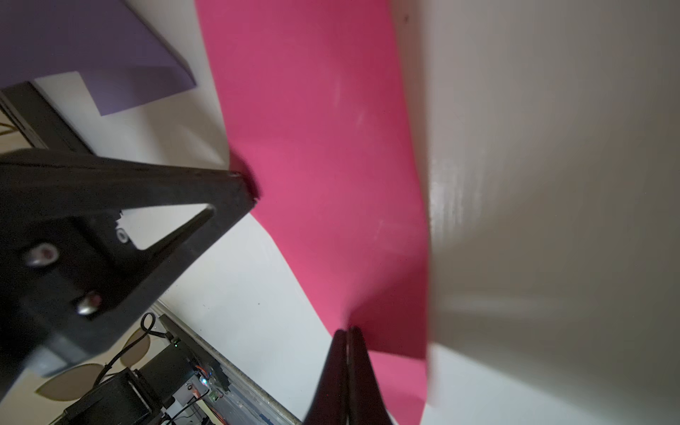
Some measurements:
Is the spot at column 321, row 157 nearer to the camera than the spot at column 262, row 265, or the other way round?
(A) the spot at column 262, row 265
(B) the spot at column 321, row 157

(B)

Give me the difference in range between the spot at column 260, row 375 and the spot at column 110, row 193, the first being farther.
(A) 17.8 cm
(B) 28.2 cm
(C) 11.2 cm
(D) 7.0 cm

(A)

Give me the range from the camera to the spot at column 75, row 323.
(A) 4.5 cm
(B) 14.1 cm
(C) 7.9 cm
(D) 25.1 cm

(C)

